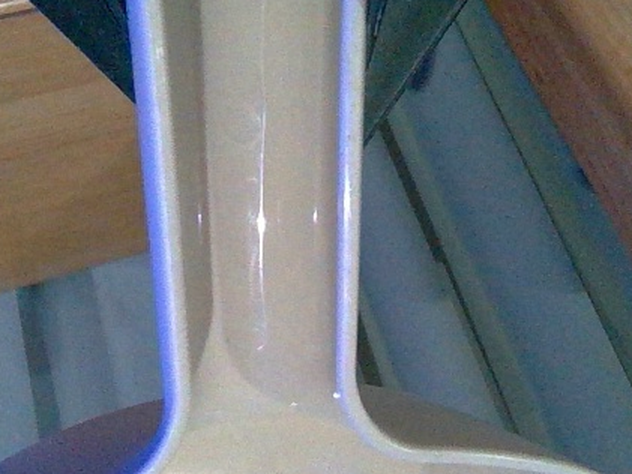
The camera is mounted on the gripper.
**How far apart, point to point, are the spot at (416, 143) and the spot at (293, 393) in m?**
0.759 m.

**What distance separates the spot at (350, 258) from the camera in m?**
0.085 m.

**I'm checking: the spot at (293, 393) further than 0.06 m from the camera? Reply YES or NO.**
YES.

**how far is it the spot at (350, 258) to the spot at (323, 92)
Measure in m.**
0.023 m.

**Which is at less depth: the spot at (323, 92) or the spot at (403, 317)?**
The spot at (323, 92).

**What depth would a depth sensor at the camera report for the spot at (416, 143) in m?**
0.827 m.

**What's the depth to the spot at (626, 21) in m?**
0.324 m.

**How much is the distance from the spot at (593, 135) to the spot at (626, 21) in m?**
0.062 m.

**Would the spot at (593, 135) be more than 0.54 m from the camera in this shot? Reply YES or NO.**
NO.

